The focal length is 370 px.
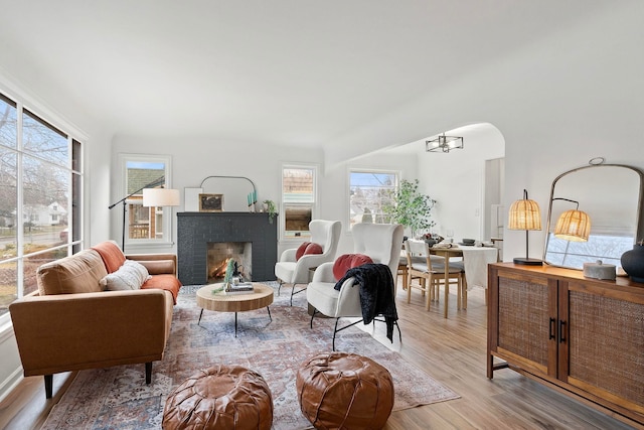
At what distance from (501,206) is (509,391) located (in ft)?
13.0

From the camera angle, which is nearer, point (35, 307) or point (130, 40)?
point (35, 307)

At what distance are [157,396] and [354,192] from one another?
17.8ft

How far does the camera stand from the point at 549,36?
2.53 metres

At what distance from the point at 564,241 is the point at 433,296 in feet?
8.53

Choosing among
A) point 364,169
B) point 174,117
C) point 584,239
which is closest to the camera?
point 584,239

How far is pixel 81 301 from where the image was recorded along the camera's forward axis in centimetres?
233

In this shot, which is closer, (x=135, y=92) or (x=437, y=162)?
(x=135, y=92)

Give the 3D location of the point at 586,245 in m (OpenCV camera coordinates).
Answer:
(1.76, 0.20, 2.43)

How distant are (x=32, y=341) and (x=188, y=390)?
3.81ft

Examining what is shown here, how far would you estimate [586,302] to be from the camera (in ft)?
6.83

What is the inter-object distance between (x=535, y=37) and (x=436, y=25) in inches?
29.6

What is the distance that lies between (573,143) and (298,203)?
480 centimetres

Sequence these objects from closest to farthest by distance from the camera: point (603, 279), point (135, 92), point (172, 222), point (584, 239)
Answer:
1. point (603, 279)
2. point (584, 239)
3. point (135, 92)
4. point (172, 222)

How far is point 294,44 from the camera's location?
8.97 ft

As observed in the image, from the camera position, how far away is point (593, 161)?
8.10 ft

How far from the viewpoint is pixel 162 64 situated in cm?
309

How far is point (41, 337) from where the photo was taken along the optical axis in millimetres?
2246

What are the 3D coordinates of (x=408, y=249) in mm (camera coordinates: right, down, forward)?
(1103, 439, 4684)

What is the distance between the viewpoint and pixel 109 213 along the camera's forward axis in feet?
18.4

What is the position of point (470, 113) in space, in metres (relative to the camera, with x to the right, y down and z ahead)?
(1.39, -0.95, 3.43)

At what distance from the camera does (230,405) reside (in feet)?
5.67

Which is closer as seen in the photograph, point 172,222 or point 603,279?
point 603,279
